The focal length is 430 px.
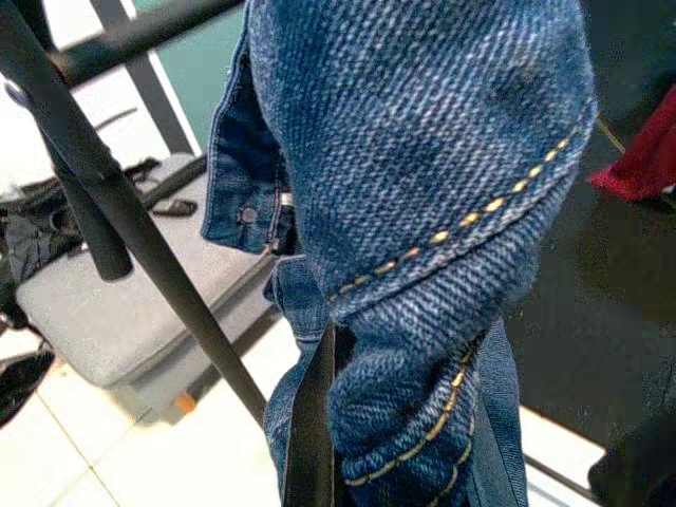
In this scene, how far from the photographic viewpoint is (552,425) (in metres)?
0.79

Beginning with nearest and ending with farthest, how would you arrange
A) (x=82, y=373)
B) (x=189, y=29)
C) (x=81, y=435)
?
(x=189, y=29) → (x=82, y=373) → (x=81, y=435)

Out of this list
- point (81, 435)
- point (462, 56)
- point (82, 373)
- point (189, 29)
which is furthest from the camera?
point (81, 435)

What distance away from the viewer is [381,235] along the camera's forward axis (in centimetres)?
6.0

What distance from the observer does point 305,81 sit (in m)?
0.06

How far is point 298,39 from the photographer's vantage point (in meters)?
0.06

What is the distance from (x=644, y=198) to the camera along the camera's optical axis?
1065 millimetres

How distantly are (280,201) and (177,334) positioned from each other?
643 mm

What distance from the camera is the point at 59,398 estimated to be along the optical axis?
105.5 centimetres

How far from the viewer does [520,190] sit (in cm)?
5.8

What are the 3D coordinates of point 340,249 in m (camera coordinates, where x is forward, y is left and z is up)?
(0.063, 0.000, 0.000)

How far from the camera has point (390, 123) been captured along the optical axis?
57 mm

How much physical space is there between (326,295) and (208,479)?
944mm

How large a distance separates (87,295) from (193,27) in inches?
28.56

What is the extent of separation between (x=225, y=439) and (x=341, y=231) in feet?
3.17

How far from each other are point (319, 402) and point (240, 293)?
78.9 cm

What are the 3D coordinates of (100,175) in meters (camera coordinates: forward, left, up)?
(0.176, 0.098, 0.030)

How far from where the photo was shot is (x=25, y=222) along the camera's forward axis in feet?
2.80

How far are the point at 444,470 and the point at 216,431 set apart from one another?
974 mm

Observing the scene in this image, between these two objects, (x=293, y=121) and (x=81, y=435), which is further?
(x=81, y=435)

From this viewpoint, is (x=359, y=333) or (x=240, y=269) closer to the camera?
(x=359, y=333)

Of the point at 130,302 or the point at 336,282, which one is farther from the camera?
the point at 130,302

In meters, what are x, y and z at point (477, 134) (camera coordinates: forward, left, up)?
(0.057, -0.019, 0.015)
